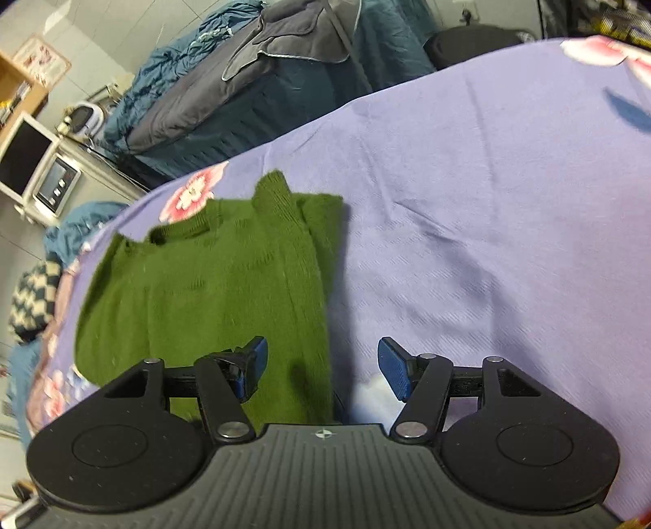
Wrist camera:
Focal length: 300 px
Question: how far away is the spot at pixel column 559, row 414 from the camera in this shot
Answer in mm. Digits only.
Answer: 50

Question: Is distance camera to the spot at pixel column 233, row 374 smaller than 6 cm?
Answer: nope

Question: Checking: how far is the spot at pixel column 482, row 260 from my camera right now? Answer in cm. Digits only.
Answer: 15.2

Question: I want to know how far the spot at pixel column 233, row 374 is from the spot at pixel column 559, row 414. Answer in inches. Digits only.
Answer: 3.6

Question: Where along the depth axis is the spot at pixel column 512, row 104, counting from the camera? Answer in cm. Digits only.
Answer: 16.5

